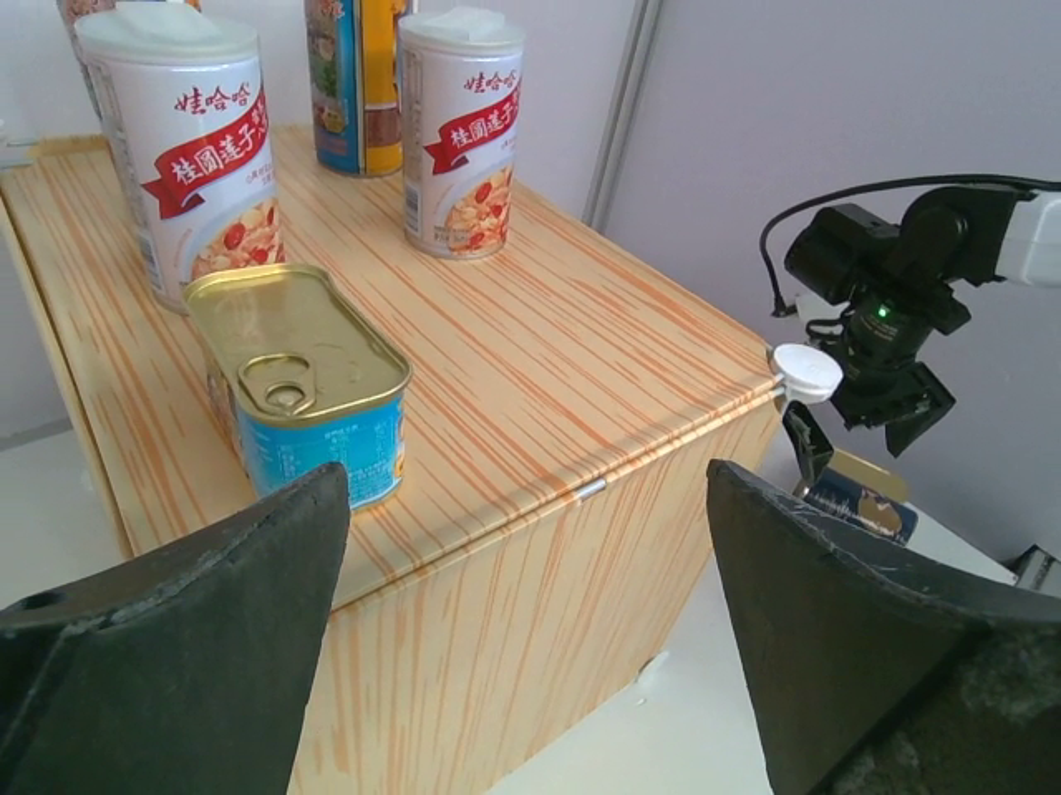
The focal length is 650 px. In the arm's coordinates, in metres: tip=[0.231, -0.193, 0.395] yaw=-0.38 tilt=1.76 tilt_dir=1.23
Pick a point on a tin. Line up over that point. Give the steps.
Tin: at (307, 385)
Spot straight below the gripper: (485, 645)
Gap right in the image: about -0.065 m
Gap up in the image: about 0.055 m
Image right, in the arm's axes = (cos(yaw), sin(yaw)) = (cos(-0.38), sin(-0.38)) = (0.929, -0.371)
Image up, in the arm's axes = (-sin(yaw), cos(yaw)) = (0.371, 0.929)
Move = gap right * image right + gap up * image up = -0.065 * (0.929, -0.371) + 0.055 * (0.371, 0.929) = (-0.040, 0.075) m
New position = tip + move = (0.231, -0.193) + (-0.040, 0.075) = (0.191, -0.118) m
Distance to move = sqrt((-0.040)^2 + 0.075^2) = 0.085 m
Already lined up (within 0.02 m)? 0.085 >= 0.02, so no
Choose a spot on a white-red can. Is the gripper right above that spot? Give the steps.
White-red can: at (174, 70)
Spot straight below the gripper: (485, 645)
Gap right in the image: about -0.142 m
Gap up in the image: about 0.164 m
Image right, in the arm's axes = (cos(yaw), sin(yaw)) = (cos(-0.38), sin(-0.38)) = (0.929, -0.371)
Image up, in the arm's axes = (-sin(yaw), cos(yaw)) = (0.371, 0.929)
Move = gap right * image right + gap up * image up = -0.142 * (0.929, -0.371) + 0.164 * (0.371, 0.929) = (-0.071, 0.205) m
New position = tip + move = (0.231, -0.193) + (-0.071, 0.205) = (0.160, 0.012) m
Distance to move = sqrt((-0.071)^2 + 0.205^2) = 0.217 m
Lined up (within 0.02 m)? 0.217 >= 0.02, so no
